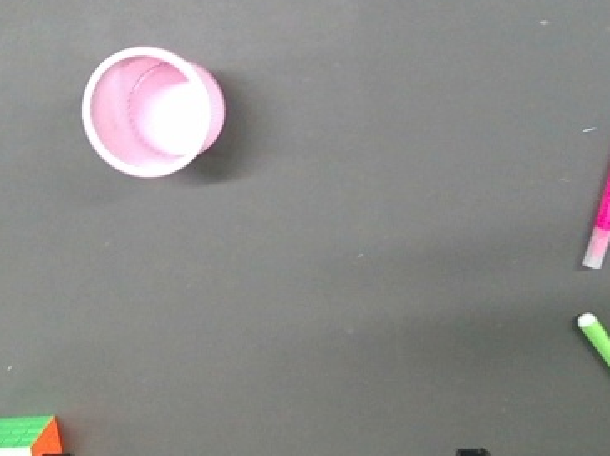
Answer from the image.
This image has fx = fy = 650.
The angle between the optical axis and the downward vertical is 11°.
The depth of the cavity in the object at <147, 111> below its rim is 3.7 in.
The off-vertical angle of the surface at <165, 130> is 86°.
